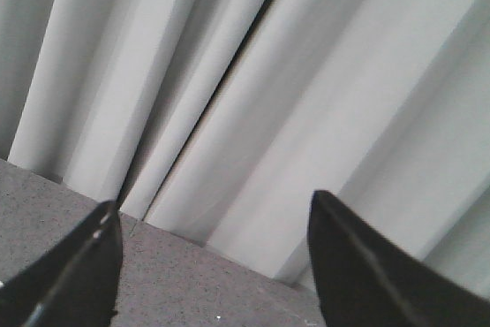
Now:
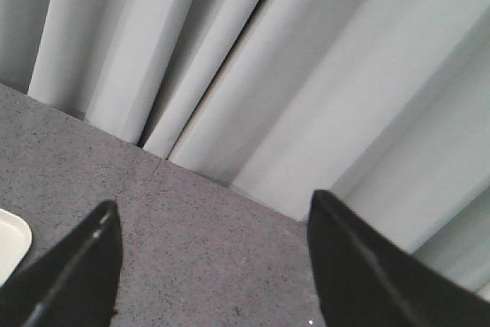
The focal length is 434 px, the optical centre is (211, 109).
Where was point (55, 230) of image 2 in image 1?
hidden
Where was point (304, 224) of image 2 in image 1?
[277, 281]
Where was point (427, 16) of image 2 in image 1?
[372, 83]
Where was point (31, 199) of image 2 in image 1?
[9, 262]
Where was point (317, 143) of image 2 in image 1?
[285, 200]
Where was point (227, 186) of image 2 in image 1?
[202, 245]
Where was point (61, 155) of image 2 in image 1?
[39, 219]
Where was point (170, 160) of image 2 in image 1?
[146, 221]
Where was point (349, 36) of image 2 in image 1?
[307, 101]
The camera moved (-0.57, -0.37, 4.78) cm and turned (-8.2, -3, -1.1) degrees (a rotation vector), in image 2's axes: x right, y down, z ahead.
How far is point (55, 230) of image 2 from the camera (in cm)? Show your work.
In image 1: hidden, so can't triangulate
Estimated depth: about 51.8 cm
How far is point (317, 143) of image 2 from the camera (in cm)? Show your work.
In image 1: (285, 200)
Lens distortion: small
Without the rotation = (285, 200) rotated by (8.2, 3, 1.1) degrees = (306, 139)
Disparity in x = 306 - 317 = -11 px
Pixels from centre = 306 - 211 = 95 px
Depth = (focal length * move right - pixels from centre * move ahead) / disparity = (434 * (-0.57) - 95 * 4.78) / (-11) = (-247.38 - 454.1) / (-11) = -701.48 / (-11) = 63.8 cm
